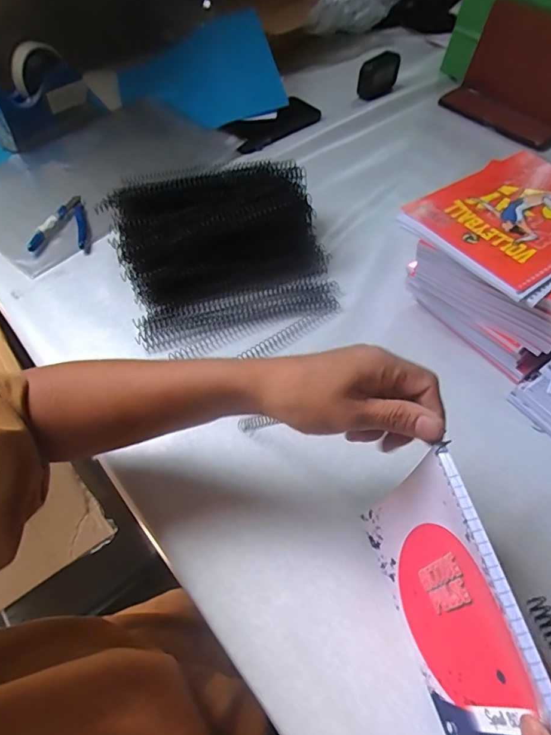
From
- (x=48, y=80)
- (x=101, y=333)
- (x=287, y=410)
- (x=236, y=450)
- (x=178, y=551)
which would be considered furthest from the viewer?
(x=48, y=80)

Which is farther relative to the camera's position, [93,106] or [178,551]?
[93,106]

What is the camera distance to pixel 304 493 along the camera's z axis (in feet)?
1.288

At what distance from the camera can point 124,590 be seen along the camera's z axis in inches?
22.21

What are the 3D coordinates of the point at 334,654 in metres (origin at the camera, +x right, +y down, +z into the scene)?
(0.044, 0.218, 0.319)

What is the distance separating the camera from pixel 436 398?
27.6cm

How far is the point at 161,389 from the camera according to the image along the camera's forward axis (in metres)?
0.286

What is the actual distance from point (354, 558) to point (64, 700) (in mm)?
228

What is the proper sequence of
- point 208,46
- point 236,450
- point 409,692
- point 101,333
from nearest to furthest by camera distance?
point 409,692
point 236,450
point 101,333
point 208,46

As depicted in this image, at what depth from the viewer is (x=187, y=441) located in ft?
1.364

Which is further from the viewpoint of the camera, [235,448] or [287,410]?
[235,448]

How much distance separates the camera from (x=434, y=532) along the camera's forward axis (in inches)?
11.59

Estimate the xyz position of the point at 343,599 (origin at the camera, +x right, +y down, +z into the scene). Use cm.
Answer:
(5.4, 18.7, 33.9)

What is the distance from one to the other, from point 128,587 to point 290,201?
54.6cm

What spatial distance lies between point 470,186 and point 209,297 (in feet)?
1.016

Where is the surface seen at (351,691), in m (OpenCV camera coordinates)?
(0.055, 0.238, 0.307)

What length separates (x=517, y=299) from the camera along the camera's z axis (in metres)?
0.384

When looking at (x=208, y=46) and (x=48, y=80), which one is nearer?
(x=48, y=80)

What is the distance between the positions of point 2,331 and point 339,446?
0.556 metres

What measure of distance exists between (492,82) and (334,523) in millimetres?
805

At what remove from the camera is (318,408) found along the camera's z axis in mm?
265

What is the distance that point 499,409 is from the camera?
446 mm

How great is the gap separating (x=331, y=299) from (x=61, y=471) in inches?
16.41
